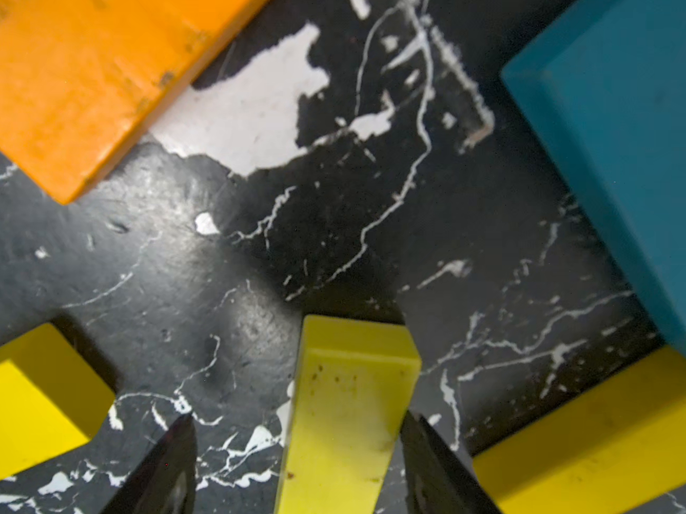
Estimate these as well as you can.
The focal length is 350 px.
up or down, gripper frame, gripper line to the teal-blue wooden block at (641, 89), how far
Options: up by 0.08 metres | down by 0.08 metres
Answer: up by 0.08 metres
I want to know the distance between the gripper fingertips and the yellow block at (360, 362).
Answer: 0.03 metres
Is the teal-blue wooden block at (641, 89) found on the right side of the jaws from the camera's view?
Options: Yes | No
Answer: Yes
